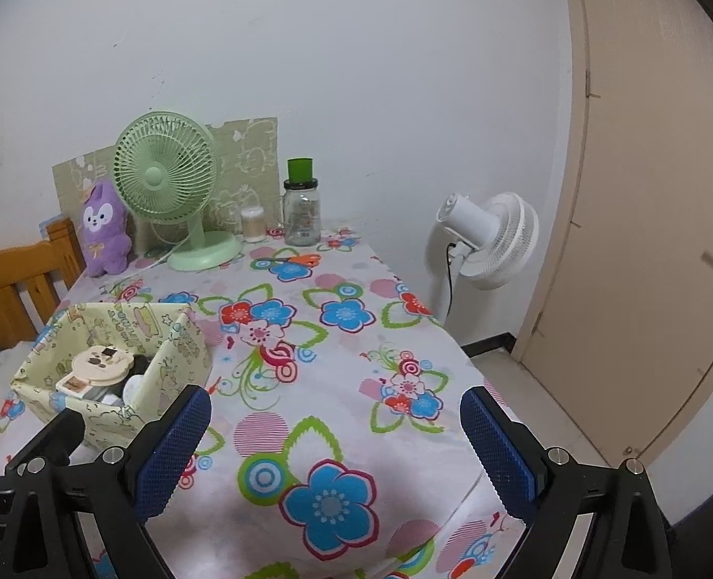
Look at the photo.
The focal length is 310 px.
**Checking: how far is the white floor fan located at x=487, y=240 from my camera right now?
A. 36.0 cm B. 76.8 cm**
B. 76.8 cm

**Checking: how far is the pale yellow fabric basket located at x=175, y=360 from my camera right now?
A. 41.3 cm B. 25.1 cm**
B. 25.1 cm

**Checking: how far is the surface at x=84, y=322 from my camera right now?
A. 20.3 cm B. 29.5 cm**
B. 29.5 cm

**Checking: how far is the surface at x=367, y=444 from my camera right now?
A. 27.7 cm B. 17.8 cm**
A. 27.7 cm

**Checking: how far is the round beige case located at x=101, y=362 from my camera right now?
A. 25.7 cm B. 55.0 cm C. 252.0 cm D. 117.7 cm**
A. 25.7 cm

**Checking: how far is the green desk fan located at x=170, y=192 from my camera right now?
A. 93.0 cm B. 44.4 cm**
B. 44.4 cm

